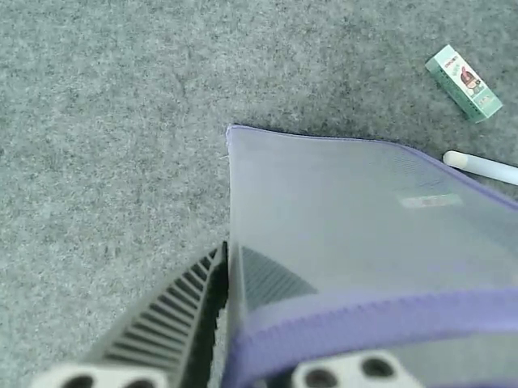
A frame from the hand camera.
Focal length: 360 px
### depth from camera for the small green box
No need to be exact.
~26cm

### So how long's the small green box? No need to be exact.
~6cm

